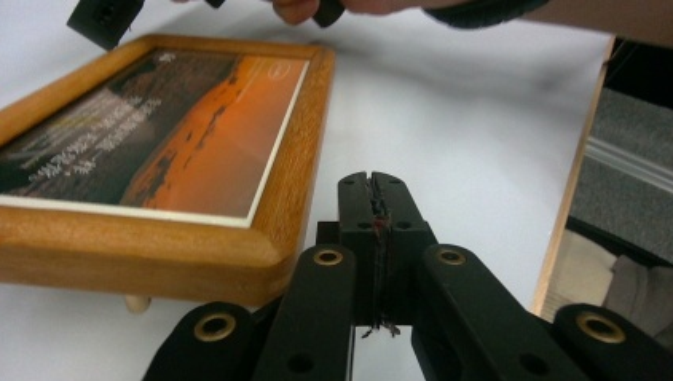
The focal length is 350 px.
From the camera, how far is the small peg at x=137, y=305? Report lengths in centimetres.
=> about 13.0 centimetres
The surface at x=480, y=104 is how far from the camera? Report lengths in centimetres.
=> about 21.9 centimetres
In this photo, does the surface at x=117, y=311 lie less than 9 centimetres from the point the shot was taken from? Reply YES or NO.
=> NO
